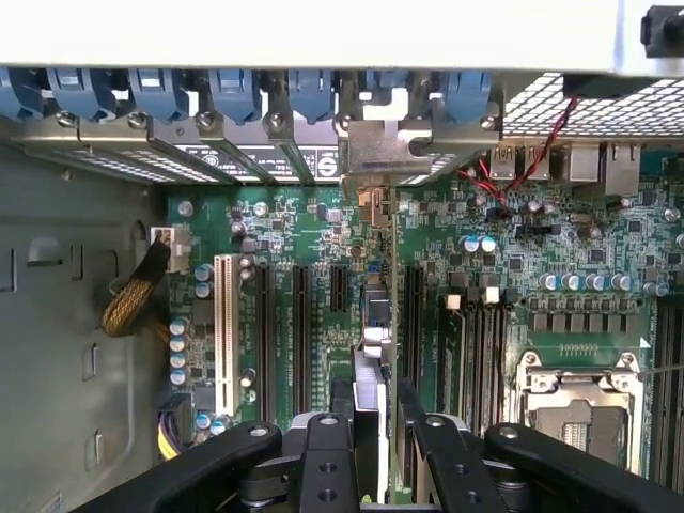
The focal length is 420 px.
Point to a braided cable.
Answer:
(133, 299)

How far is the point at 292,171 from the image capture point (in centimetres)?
18.6

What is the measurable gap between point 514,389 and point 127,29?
0.238 meters

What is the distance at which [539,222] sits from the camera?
230 millimetres

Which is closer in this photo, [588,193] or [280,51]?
[280,51]

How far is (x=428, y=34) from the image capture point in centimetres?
7.9

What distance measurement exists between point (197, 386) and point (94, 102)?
16.6 cm

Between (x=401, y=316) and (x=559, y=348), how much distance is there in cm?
9.3

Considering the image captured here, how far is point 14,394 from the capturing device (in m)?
0.135

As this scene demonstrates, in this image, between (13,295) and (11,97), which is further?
(13,295)

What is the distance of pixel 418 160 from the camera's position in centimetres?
12.9

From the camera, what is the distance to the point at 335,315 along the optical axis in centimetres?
23.3

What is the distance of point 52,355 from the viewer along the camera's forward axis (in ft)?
0.501

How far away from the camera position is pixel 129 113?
0.118 m

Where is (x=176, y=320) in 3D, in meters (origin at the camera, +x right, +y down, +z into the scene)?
(-0.089, 0.032, 0.227)

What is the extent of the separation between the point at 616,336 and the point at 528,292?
0.187 ft

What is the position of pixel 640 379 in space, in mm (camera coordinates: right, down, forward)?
(167, 67, 234)

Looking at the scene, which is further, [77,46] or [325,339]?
[325,339]
